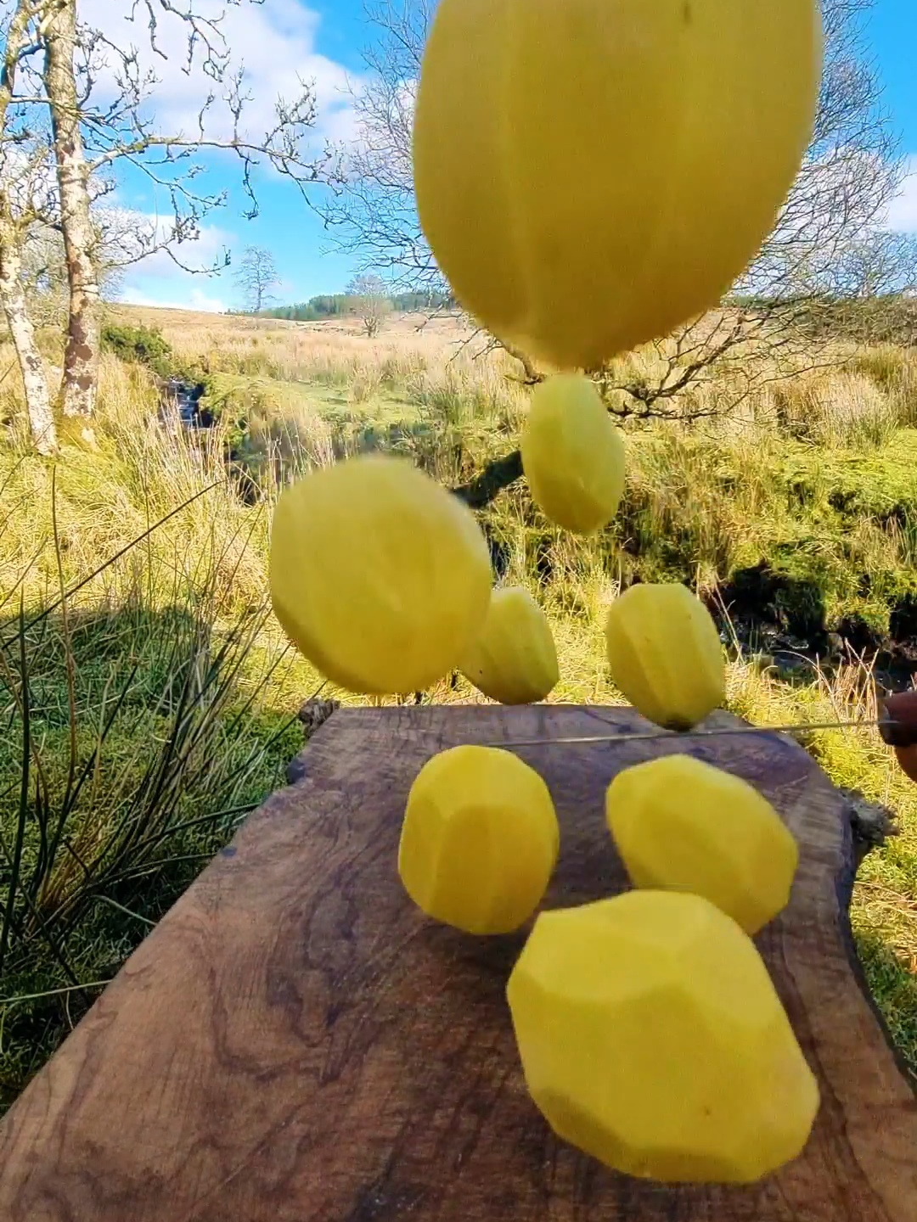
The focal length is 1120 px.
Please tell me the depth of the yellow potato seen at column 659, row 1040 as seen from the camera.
25.2 cm
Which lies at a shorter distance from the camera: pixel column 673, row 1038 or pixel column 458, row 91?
Pixel column 458, row 91
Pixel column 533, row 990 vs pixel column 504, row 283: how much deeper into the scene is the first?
5.7 cm
